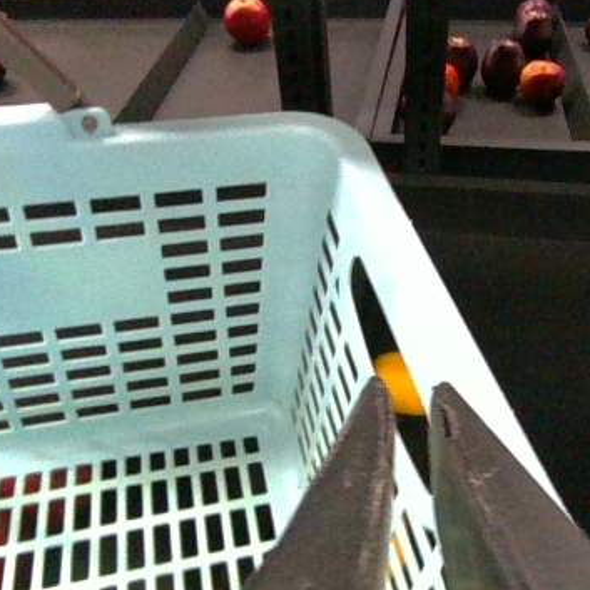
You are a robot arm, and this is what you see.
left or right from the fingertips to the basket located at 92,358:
Left
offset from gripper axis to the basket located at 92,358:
Left 5.9 in, down 6.4 in
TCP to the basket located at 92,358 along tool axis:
8.3 in
